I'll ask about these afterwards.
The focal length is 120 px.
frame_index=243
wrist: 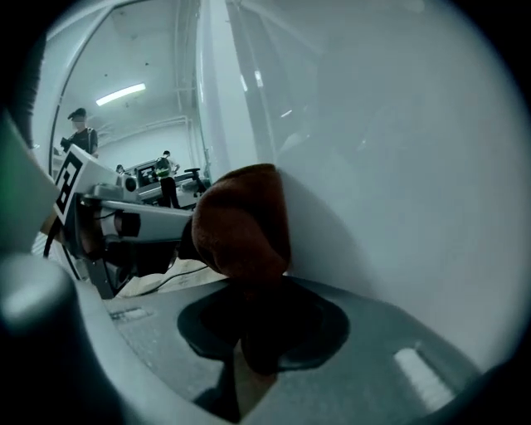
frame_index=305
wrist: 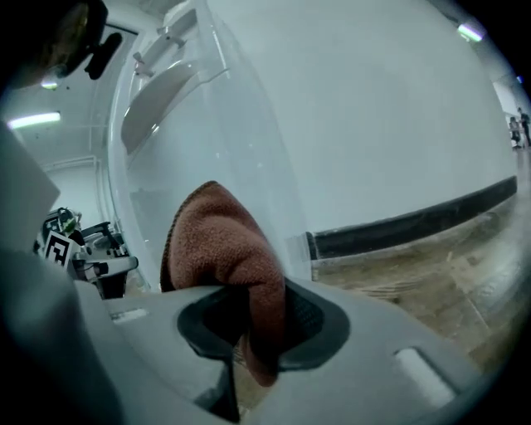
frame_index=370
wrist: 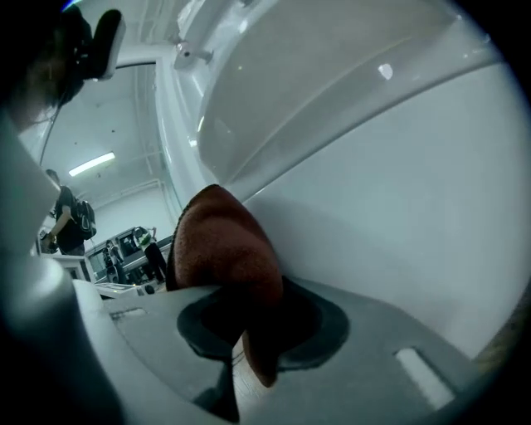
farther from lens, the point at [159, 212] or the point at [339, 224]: point at [159, 212]
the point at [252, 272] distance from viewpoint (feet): 0.3
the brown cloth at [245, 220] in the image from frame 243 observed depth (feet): 0.3
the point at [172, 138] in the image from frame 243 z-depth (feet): 10.3
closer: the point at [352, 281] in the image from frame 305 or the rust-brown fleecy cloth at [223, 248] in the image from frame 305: rust-brown fleecy cloth at [223, 248] in the image from frame 305
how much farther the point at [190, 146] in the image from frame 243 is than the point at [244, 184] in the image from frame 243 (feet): 11.2
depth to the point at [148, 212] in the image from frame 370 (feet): 10.3
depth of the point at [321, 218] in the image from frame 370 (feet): 0.2
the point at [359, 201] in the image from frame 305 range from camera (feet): 1.0
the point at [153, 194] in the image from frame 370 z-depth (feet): 11.0
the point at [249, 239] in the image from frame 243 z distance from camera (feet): 0.3
